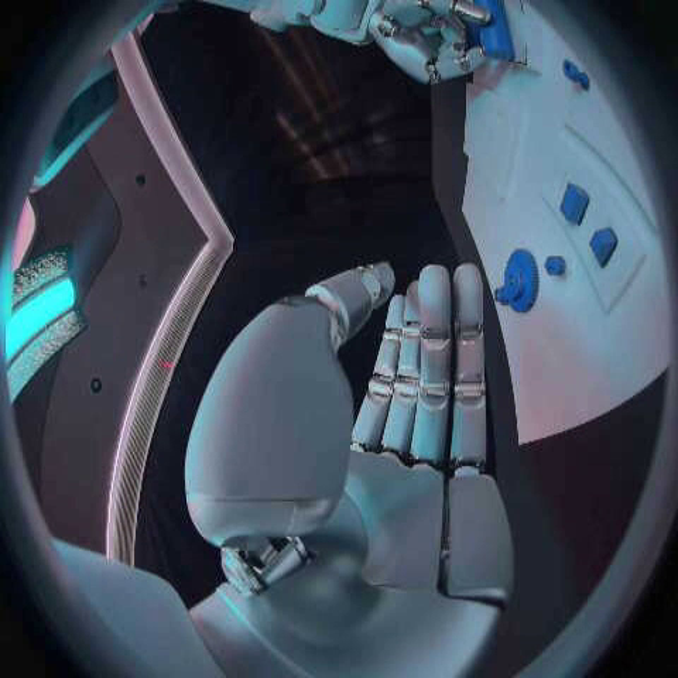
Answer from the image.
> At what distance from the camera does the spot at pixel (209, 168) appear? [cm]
120 centimetres
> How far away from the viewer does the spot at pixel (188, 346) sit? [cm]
123 centimetres
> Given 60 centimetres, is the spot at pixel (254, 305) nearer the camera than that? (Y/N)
N
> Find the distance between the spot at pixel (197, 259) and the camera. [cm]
131 centimetres
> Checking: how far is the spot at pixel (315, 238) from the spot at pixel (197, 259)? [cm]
108 centimetres
